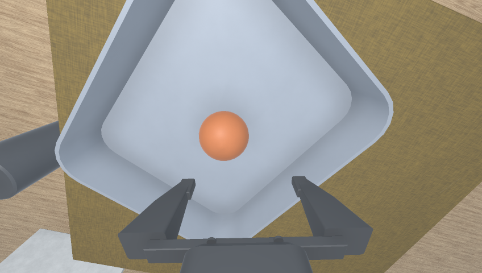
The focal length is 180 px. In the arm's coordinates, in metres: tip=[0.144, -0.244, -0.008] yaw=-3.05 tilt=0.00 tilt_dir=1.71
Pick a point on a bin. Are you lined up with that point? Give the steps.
Bin: pixel (204, 74)
Where the gripper would land: (242, 141)
Gap right in the image ≈ -0.048 m
Gap up in the image ≈ 0.076 m
Image right, in the arm's axes = (cos(yaw), sin(yaw)) = (cos(-3.05), sin(-3.05)) = (-0.996, -0.091)
Image up, in the arm's axes = (-sin(yaw), cos(yaw)) = (0.091, -0.996)
Move = gap right × image right + gap up × image up = -0.048 × (-0.996, -0.091) + 0.076 × (0.091, -0.996) = (0.055, -0.071) m
Goal = tip + move = (0.144, -0.244) + (0.055, -0.071) = (0.199, -0.315) m
Distance to move = √(0.055² + (-0.071)²) = 0.090 m
Lined up (within 0.02 m)? 0.090 ≥ 0.02, so no
